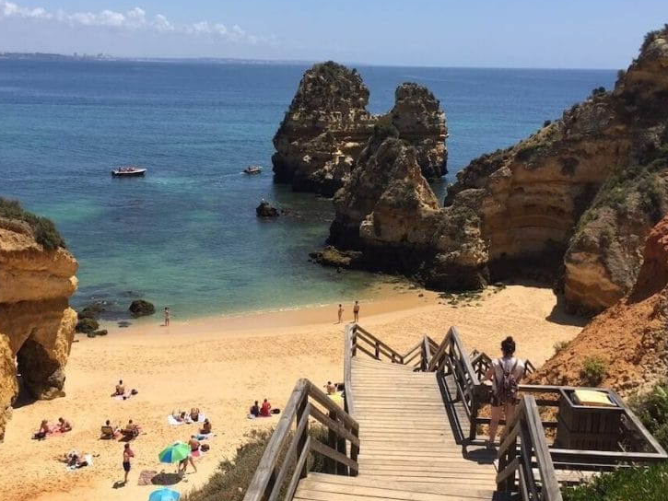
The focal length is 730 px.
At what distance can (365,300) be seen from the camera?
36416 millimetres

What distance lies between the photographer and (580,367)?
1162 centimetres

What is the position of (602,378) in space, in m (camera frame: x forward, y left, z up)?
(10.93, -3.91, -1.87)

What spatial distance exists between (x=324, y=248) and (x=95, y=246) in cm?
1434

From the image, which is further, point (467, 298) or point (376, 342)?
point (467, 298)

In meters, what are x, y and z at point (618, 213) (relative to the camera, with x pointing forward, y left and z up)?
(31.48, -11.95, 1.57)

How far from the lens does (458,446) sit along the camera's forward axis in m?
9.96

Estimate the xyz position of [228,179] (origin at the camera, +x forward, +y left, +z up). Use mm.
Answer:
(71620, 10298, 6996)

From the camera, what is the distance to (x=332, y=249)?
145 feet

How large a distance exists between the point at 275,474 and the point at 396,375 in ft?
23.8

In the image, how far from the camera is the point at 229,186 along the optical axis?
67.8 metres

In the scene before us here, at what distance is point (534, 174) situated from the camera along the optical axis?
37.5 m

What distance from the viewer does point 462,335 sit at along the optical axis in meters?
30.5

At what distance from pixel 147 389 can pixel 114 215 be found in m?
31.9

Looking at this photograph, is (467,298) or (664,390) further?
(467,298)

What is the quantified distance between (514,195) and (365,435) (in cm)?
2969

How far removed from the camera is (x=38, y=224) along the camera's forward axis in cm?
2080

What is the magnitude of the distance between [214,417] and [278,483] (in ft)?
53.7

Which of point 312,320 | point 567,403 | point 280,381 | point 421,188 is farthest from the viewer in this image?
point 421,188

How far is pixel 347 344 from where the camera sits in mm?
13177

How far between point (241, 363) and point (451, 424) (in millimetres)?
16993

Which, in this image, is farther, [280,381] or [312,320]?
[312,320]

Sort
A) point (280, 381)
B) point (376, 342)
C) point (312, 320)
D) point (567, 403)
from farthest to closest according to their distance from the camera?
point (312, 320) > point (280, 381) > point (376, 342) > point (567, 403)
